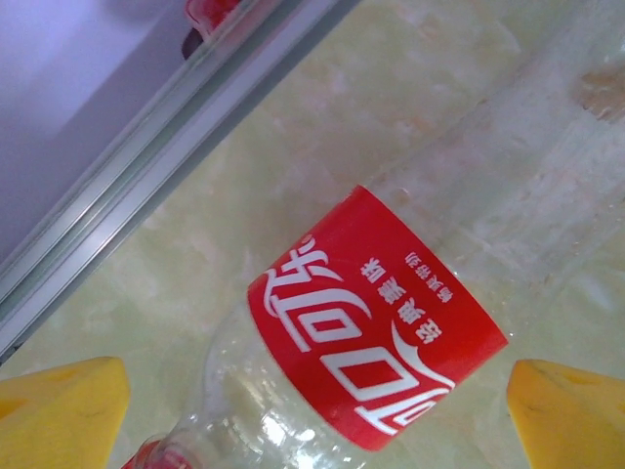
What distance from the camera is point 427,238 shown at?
0.090 meters

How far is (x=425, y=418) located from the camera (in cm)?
14.5

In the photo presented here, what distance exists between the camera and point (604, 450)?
63 mm

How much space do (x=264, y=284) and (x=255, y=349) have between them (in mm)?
17

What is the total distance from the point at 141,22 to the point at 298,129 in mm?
96

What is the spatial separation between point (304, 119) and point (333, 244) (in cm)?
7.6

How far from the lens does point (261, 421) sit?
10.0 cm

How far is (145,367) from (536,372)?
0.149m

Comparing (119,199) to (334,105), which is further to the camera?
(119,199)

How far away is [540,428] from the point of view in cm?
7.7

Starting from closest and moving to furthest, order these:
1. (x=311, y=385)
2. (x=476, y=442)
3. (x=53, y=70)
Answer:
(x=311, y=385) < (x=476, y=442) < (x=53, y=70)

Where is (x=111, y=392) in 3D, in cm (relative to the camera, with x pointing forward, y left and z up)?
(8.7, 4.6, -3.6)

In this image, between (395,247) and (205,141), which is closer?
(395,247)

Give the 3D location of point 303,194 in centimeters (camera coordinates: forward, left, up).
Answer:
(15.5, 0.4, 1.6)

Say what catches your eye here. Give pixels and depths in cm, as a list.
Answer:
- aluminium rail (147, 166): 18.0 cm
- red-labelled bottle (381, 323): 8.8 cm

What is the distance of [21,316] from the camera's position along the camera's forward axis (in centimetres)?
18.4

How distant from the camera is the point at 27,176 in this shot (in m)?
0.197

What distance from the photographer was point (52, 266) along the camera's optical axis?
0.615 ft
